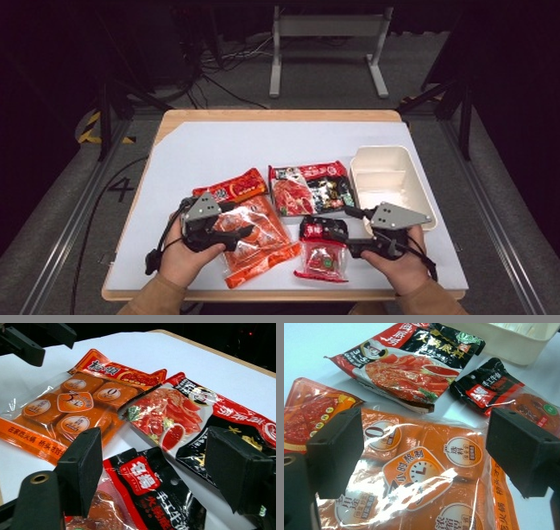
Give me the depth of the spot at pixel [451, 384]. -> About 10.2 in
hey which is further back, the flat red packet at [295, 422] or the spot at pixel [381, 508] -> The flat red packet at [295, 422]
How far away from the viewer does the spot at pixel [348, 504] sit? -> About 5.6 in
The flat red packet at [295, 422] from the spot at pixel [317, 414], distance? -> About 0.9 in
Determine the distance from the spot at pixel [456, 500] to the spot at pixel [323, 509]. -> About 4.1 in
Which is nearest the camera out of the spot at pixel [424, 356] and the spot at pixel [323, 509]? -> The spot at pixel [323, 509]
